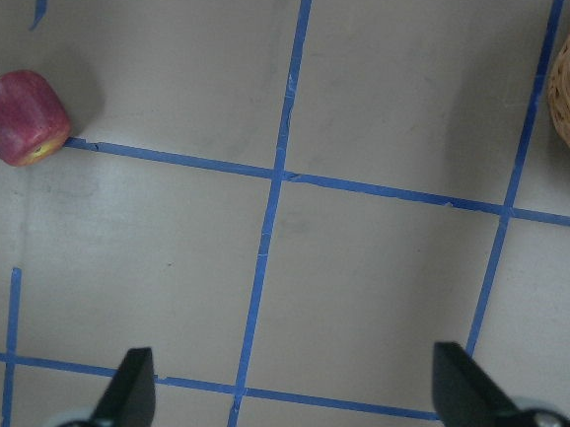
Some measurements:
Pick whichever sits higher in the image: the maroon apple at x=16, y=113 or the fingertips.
the maroon apple at x=16, y=113
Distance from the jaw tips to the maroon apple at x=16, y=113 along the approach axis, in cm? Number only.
23.7
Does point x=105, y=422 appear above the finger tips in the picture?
no
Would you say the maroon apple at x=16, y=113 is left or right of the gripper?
left
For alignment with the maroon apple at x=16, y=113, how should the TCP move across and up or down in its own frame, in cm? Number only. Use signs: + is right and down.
-21.5, -9.7
